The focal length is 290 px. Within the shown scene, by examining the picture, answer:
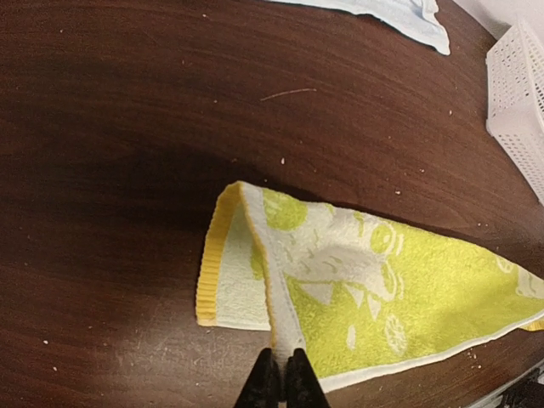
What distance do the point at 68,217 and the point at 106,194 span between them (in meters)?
0.034

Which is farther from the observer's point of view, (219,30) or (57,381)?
(219,30)

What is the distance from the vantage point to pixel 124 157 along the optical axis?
0.600 feet

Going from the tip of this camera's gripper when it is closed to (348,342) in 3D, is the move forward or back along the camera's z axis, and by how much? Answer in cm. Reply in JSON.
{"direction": "forward", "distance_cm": 7.9}

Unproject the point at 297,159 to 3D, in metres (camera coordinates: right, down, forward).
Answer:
(0.014, -0.043, 0.229)

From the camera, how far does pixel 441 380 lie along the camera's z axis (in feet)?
0.910

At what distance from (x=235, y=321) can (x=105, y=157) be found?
6.02 inches

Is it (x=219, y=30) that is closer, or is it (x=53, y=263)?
(x=53, y=263)

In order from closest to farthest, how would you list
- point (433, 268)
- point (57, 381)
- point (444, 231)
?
point (57, 381), point (433, 268), point (444, 231)

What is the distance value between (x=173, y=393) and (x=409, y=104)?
0.360 m

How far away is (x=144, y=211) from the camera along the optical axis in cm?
18.6

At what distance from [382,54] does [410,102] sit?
63mm

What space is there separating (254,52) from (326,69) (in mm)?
71

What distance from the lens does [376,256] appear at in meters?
0.227

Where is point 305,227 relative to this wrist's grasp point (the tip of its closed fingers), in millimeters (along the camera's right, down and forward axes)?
(17, -42, 108)

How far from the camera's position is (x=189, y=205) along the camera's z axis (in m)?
0.197

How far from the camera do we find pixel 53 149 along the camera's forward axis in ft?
0.534

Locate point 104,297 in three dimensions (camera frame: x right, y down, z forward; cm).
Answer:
(-12.4, 6.0, 17.0)

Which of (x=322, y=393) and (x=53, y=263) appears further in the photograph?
(x=53, y=263)

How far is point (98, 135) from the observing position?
0.176 meters

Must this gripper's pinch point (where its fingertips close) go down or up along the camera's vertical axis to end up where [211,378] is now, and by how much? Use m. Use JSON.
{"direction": "down", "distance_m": 0.075}

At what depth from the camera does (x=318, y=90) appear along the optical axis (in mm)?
242

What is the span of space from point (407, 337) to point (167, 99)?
0.890ft

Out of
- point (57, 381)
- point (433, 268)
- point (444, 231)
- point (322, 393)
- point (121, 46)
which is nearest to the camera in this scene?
point (322, 393)

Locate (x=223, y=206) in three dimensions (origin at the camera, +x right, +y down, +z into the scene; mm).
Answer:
(-39, -4, 198)

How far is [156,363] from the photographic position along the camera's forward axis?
0.584 feet

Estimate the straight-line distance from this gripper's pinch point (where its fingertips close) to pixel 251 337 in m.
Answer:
0.122
